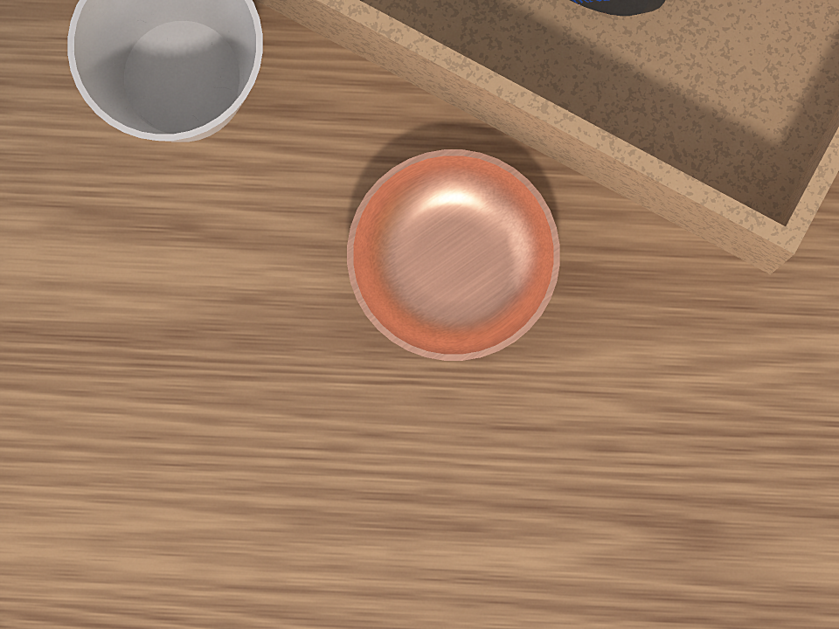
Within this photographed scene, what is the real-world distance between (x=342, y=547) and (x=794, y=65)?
321 millimetres

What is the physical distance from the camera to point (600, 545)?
112.5 centimetres

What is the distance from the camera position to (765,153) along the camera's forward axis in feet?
3.75

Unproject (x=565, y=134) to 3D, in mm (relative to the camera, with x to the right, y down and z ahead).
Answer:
(67, -82, 1075)

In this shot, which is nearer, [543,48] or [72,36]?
[72,36]

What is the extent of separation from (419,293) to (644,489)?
0.14 m

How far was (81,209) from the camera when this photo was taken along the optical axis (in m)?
1.14

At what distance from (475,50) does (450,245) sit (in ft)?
0.32

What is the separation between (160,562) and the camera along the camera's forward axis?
1.12m

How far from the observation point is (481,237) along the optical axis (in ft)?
3.73

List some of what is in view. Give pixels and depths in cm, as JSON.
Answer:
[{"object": "bowl", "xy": [453, 254], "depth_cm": 113.6}]

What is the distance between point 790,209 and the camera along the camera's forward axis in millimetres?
1094

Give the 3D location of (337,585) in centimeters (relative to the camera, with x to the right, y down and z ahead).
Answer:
(-3.9, 12.9, 112.3)

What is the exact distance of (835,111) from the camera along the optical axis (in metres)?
1.14

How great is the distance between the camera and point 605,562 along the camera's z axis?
1.12 meters

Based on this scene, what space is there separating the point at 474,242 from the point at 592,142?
0.311 feet

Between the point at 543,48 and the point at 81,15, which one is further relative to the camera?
the point at 543,48
